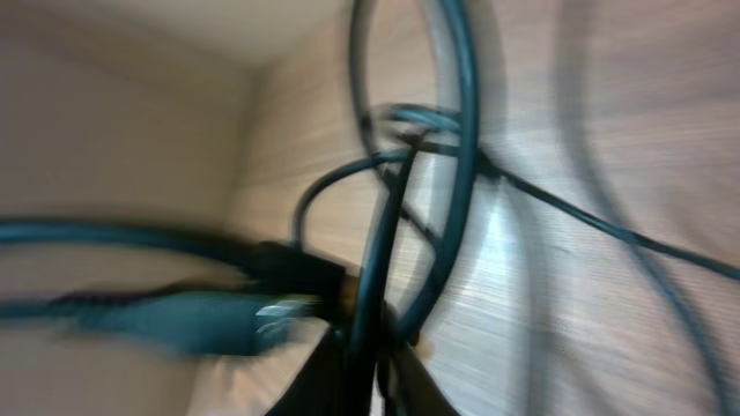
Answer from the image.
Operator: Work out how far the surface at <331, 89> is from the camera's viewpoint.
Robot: Approximately 22.5 inches.
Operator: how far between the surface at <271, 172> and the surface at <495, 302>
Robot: It comes to 19.4 inches.
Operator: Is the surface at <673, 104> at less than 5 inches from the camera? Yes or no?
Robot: no
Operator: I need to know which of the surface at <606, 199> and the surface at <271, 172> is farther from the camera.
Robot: Probably the surface at <271, 172>.
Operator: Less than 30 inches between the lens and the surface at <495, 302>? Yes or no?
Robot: yes
